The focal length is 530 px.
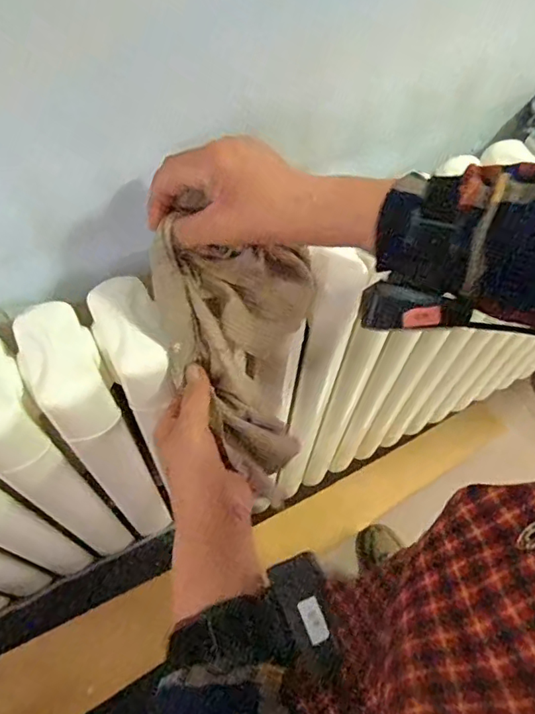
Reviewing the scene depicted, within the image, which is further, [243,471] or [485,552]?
[243,471]

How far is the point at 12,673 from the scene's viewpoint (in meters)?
0.587

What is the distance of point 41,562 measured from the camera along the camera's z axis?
66.8cm

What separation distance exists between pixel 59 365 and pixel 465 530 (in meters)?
0.300

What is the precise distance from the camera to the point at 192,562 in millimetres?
336

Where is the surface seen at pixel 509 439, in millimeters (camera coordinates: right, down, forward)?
(612, 209, 1348)

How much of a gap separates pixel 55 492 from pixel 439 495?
0.979 meters

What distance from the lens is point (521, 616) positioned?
0.204 meters

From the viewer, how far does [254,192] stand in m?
0.344

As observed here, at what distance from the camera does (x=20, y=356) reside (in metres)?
0.410

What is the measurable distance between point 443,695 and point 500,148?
1.682 feet

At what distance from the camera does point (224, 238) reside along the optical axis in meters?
0.364

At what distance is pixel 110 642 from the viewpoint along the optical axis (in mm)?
652

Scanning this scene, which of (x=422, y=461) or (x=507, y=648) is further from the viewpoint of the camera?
(x=422, y=461)

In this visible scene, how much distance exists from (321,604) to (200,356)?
19.6 cm

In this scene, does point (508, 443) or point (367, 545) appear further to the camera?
point (508, 443)

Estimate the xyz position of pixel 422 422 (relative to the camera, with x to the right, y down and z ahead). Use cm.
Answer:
(31.0, 13.2, 106.7)

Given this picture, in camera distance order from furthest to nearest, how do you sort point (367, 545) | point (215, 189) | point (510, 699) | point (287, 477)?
1. point (367, 545)
2. point (287, 477)
3. point (215, 189)
4. point (510, 699)

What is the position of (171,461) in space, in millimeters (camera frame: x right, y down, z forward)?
(-68, 75, 378)

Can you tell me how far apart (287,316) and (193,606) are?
22.3 centimetres

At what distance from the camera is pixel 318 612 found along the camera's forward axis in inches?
12.87

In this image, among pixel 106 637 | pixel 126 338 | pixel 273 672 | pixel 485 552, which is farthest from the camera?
pixel 106 637

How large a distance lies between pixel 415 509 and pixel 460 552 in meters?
1.078
